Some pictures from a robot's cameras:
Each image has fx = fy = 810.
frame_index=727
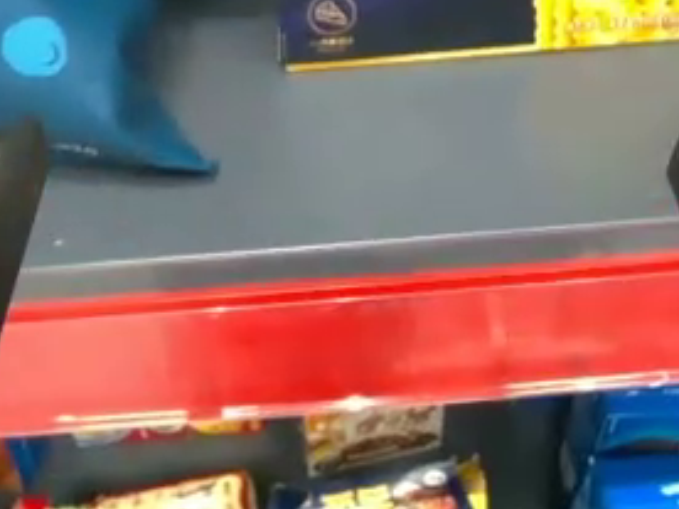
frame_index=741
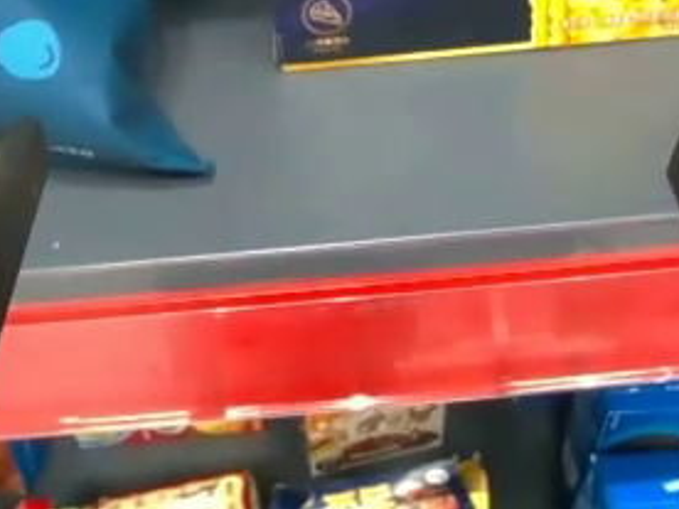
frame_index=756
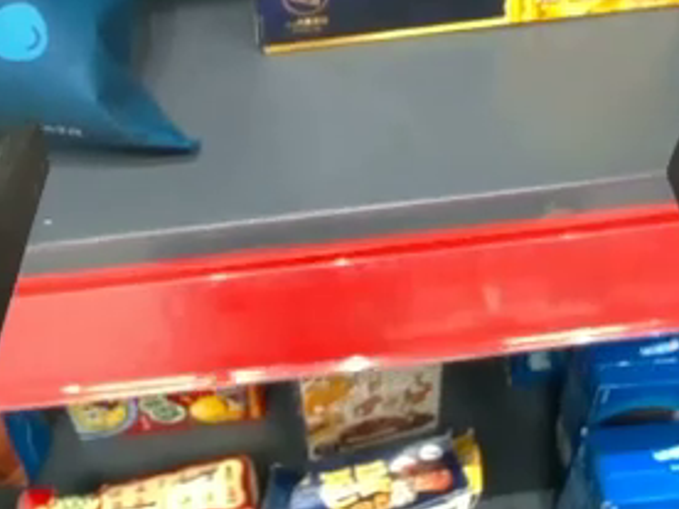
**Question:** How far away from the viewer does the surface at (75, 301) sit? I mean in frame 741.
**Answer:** Roughly 9.3 inches.

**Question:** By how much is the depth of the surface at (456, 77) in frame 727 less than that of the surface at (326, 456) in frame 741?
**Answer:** 13.6 inches.

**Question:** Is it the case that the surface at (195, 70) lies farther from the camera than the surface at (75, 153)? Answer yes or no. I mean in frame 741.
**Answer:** Yes.

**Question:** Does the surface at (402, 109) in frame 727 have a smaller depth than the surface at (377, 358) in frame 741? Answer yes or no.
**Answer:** No.

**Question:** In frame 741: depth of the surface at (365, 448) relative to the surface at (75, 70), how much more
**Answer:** Roughly 16.8 inches.

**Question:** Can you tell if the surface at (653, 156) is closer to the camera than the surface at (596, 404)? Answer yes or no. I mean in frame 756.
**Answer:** Yes.

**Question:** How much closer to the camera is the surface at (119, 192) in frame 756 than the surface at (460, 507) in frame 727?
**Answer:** 8.5 inches.

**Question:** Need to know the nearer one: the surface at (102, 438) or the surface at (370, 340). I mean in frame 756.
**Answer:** The surface at (370, 340).

